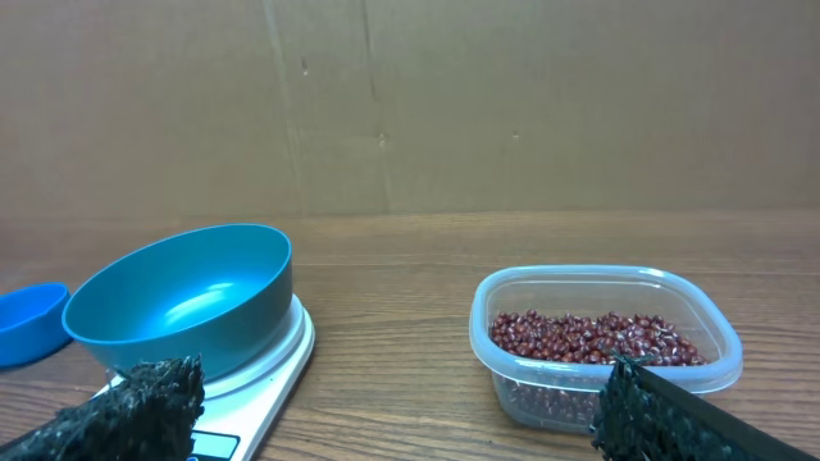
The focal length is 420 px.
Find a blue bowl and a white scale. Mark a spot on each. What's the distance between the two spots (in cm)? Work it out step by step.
Blue bowl: pixel (188, 299), depth ~ 39.4 cm
White scale: pixel (246, 396), depth ~ 31.1 cm
Difference in the image plane ~ 10.5 cm
Depth difference = 39.4 - 31.1 = 8.3 cm
Distance = sqrt(difference in the image plane**2 + depth difference**2) = sqrt(10.5**2 + 8.3**2) = 13.4 cm
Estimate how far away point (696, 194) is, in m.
0.559
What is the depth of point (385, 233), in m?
0.594
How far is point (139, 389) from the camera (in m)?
0.073
